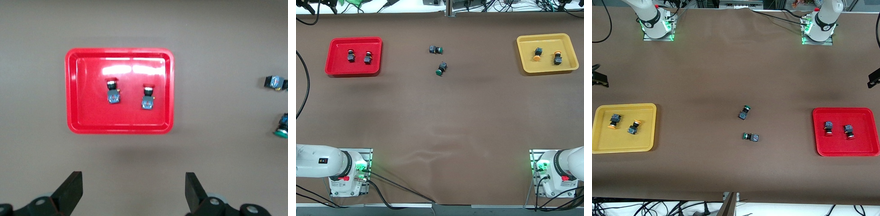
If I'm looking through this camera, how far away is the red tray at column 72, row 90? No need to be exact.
21 inches
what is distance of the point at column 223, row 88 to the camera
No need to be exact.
22 inches
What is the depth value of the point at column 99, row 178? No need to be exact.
23 inches
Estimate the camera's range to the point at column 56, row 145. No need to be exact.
23 inches
